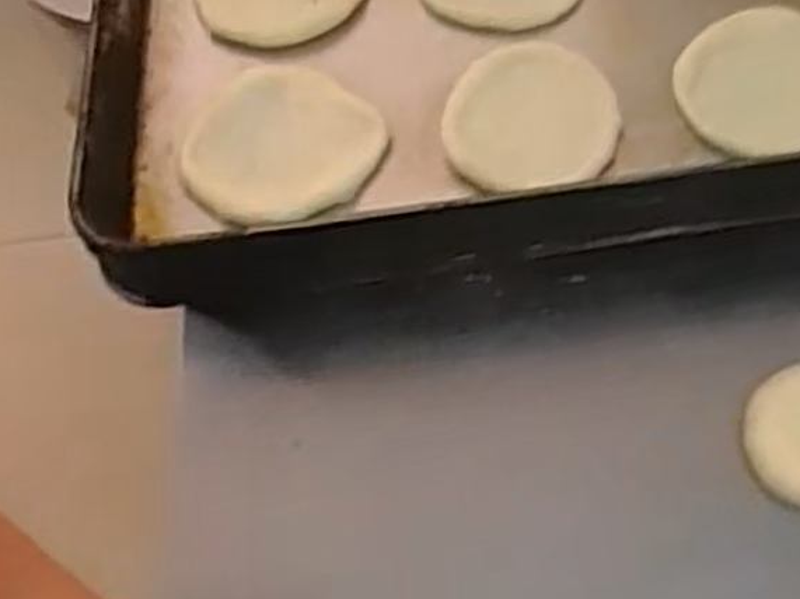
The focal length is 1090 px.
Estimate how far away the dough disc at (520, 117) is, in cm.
60.2
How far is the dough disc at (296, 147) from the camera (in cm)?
59.7
